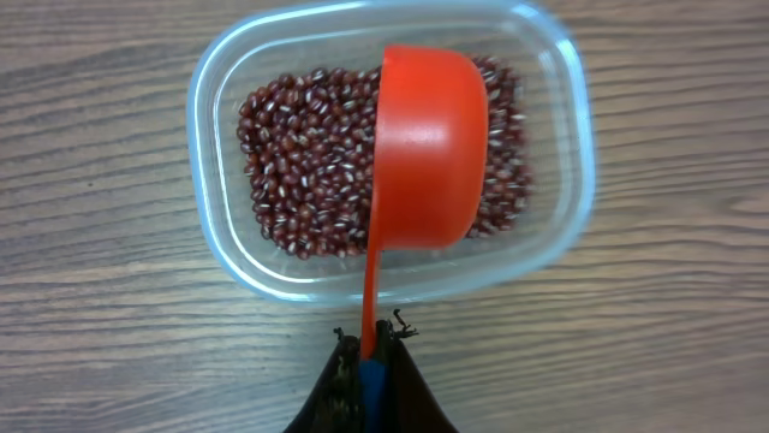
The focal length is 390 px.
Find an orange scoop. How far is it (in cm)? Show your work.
Location: (434, 104)
Endpoints: (372, 201), (475, 209)
Size in pixels = √((475 - 372)² + (209 - 201)²) = 103 px
Actual size ≈ 2.8 cm
Depth = focal length × actual size / size in pixels = 390 × 2.8 / 103 = 10.6 cm
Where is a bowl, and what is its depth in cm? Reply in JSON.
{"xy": [268, 36], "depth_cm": 14.8}
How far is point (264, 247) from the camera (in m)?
0.200
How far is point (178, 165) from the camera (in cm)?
21.4
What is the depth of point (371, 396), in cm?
6.9
